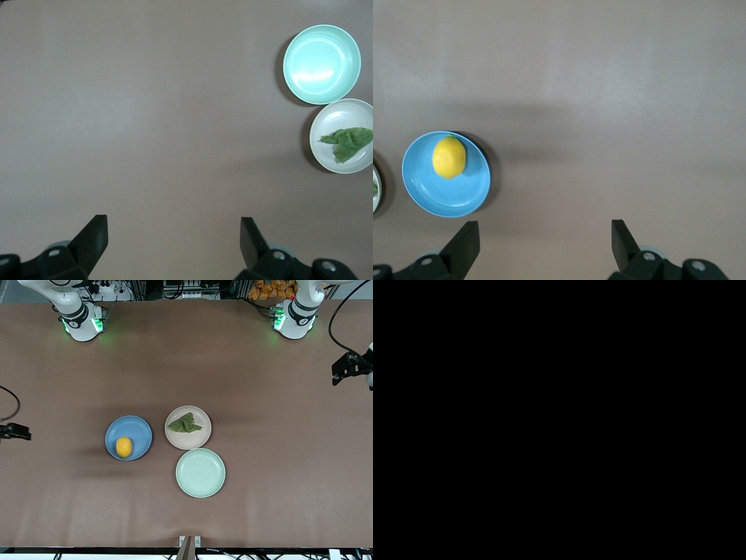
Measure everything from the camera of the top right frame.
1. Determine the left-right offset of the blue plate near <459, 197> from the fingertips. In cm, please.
Left 21.9cm.
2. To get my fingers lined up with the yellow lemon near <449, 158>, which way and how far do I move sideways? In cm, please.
Left 20.9cm.
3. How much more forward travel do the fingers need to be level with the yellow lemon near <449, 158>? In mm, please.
288mm.
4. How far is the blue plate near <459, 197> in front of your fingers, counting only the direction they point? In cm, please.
34.6cm.
